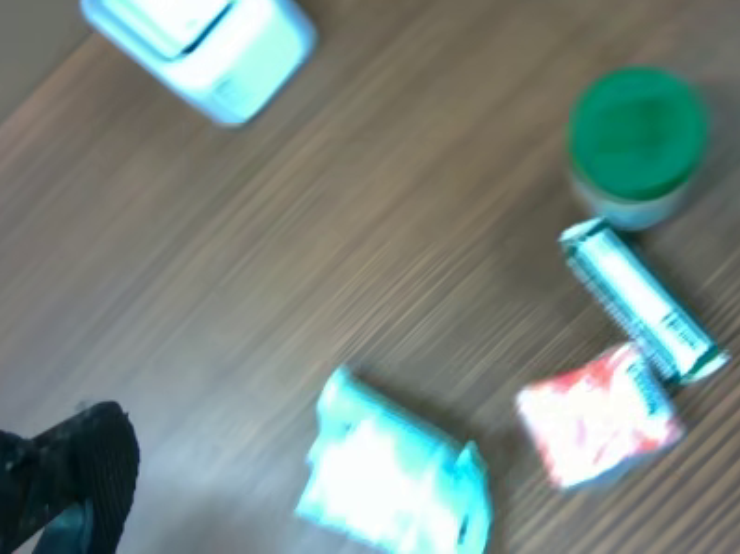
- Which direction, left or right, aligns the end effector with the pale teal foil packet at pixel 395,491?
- Left.
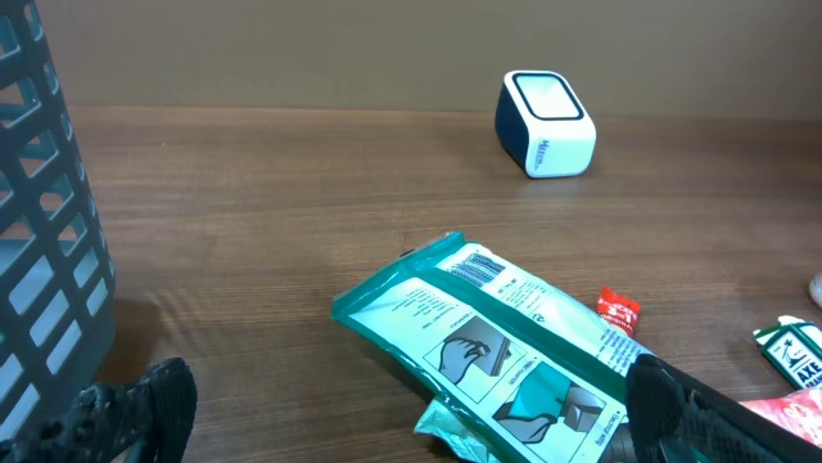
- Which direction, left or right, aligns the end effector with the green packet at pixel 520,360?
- Right.
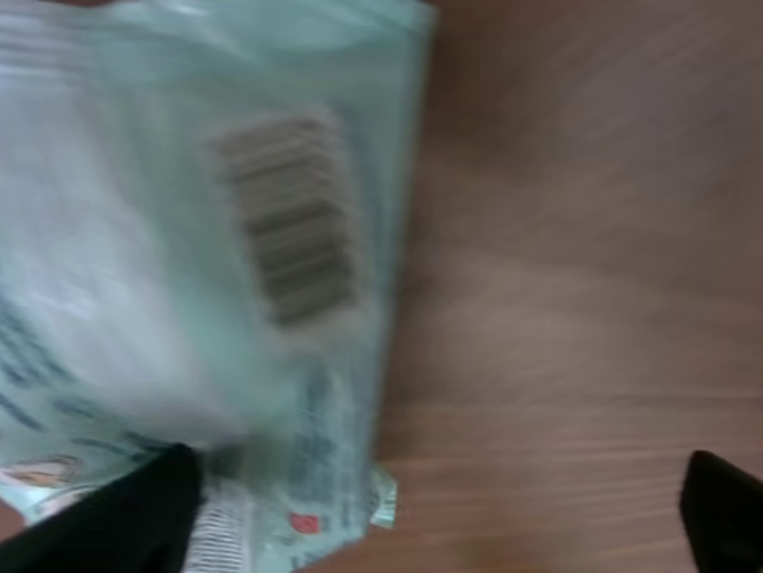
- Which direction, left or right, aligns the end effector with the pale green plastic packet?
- Left.
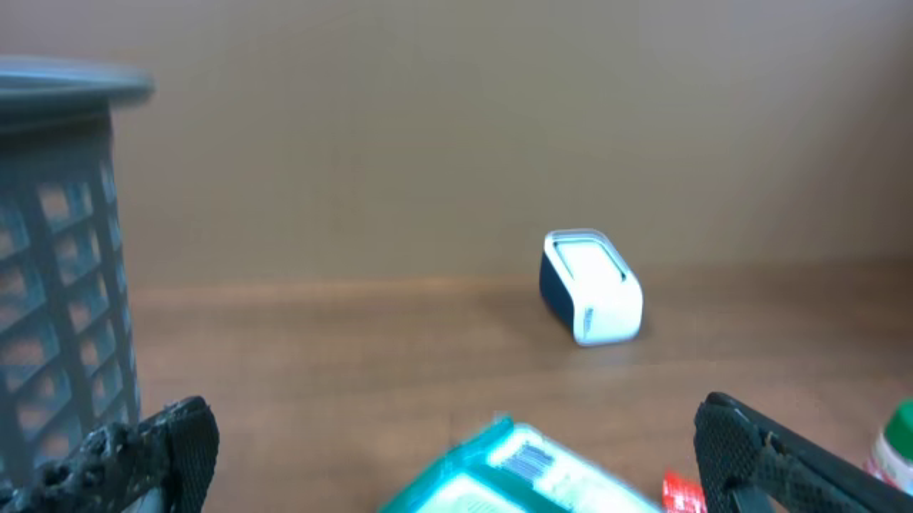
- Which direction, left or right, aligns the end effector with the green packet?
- Right.
